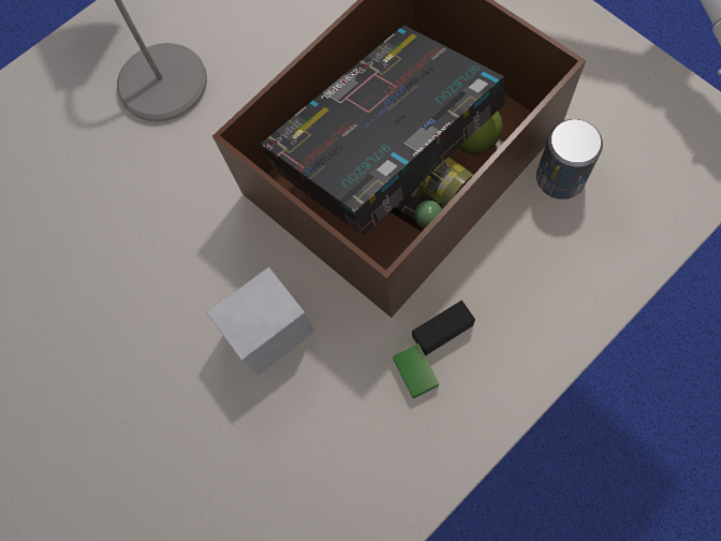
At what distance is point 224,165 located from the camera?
108.8 centimetres

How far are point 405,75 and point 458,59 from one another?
0.254 feet

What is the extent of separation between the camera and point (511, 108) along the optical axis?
108.3 cm

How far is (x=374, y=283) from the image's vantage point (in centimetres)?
89.3

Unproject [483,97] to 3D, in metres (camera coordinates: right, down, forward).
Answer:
(0.163, -0.230, 0.919)

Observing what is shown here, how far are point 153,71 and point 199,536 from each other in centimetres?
69.3

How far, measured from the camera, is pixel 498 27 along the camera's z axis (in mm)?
978

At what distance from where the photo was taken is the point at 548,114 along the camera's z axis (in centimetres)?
93.9

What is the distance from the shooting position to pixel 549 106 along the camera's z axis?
3.006ft

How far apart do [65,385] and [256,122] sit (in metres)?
0.450

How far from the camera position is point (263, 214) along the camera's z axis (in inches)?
41.55

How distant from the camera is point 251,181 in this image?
953mm

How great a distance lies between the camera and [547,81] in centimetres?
99.0

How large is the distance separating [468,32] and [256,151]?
363 millimetres

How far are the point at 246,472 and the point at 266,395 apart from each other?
0.104m

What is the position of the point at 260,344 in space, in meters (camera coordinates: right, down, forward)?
(-0.126, 0.093, 0.887)

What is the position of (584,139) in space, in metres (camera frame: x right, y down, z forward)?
(0.304, -0.179, 0.936)
